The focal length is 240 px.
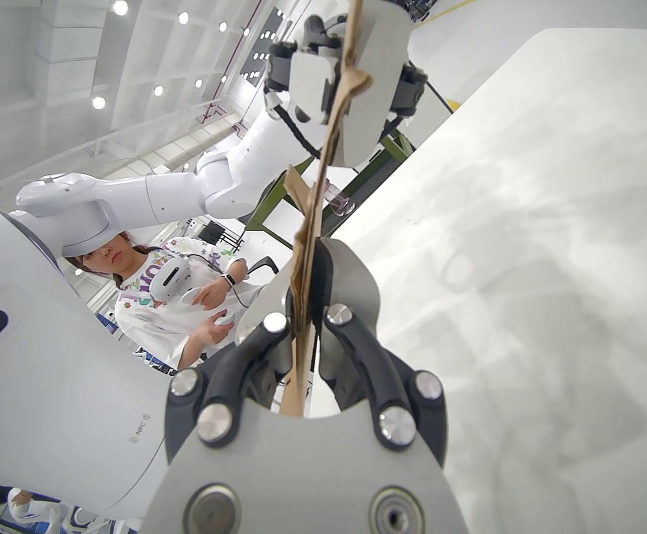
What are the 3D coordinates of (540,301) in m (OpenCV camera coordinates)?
(0.182, 0.041, 0.187)

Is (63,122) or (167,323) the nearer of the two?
(167,323)

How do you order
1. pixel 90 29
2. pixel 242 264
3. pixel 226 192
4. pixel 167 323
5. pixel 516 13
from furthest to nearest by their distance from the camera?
pixel 90 29 → pixel 516 13 → pixel 242 264 → pixel 167 323 → pixel 226 192

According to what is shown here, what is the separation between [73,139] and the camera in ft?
12.149

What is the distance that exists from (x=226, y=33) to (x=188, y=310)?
649.7cm

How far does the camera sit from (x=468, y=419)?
0.608ft

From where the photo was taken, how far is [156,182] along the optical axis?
408 mm

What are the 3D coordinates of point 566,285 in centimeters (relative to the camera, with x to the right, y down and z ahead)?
(19.6, 2.7, 17.6)

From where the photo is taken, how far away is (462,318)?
0.786 ft

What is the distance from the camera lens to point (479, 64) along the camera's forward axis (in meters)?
1.411

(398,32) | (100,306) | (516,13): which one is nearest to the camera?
(398,32)

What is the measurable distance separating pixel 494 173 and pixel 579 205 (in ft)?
0.399

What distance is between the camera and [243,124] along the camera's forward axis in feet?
18.939

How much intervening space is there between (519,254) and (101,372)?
0.540 metres

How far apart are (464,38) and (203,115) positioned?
19.436ft

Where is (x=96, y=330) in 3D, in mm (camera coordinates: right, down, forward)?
(-334, 117, 338)

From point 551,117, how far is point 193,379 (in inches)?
16.44

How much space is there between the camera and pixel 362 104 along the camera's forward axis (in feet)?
0.331

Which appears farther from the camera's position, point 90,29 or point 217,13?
point 217,13

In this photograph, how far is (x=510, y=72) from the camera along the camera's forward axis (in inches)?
14.38

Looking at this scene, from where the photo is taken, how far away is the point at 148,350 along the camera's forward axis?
2.565ft

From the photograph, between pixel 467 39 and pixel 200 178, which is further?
pixel 467 39

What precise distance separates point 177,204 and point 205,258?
542 mm
